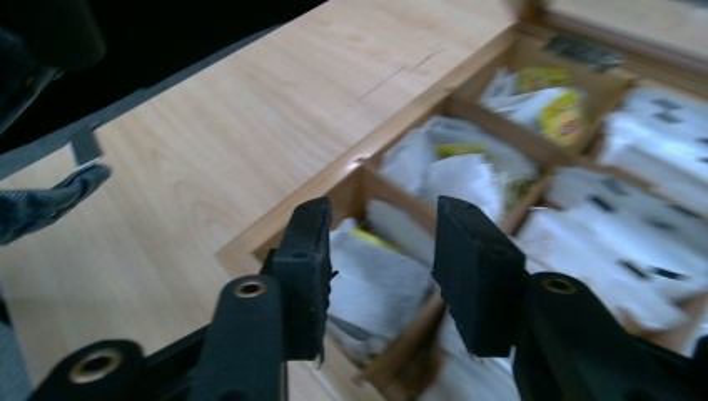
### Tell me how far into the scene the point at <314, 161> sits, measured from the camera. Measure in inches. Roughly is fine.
11 in

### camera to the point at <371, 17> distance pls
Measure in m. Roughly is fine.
0.39 m

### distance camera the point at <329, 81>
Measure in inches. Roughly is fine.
13 in

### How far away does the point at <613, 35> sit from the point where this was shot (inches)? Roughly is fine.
8 in

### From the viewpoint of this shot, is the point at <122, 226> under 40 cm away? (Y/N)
Y

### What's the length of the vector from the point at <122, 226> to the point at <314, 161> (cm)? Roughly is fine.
15 cm

